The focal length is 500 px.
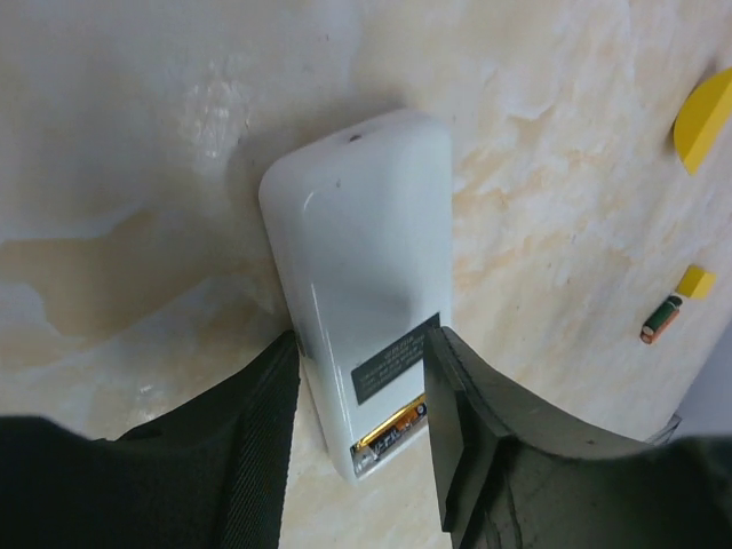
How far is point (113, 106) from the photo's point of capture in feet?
0.307

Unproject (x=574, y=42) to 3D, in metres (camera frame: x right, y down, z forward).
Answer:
(0.074, -0.082, 0.174)

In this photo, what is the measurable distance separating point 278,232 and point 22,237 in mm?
51

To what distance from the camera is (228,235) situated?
122mm

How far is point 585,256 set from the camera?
0.859ft

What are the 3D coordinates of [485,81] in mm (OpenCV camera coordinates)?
(38, -61, 155)

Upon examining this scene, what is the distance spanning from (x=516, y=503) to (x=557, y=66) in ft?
0.508

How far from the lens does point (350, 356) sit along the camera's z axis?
0.143m

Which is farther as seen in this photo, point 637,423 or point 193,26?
point 637,423

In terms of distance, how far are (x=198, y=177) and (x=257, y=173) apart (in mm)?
15

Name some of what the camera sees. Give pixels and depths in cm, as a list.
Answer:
- mottled beige worktop (46, 172): 9.1 cm
- slim white remote control (364, 229): 12.5 cm
- orange-and-black battery (660, 319): 39.6 cm

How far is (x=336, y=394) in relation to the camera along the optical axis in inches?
5.86

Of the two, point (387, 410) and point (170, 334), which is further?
point (387, 410)

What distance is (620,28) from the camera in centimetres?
18.8

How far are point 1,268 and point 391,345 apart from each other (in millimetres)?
101

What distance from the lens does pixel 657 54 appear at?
0.704ft

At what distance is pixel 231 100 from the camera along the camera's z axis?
10.7cm

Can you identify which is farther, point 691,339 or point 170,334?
point 691,339
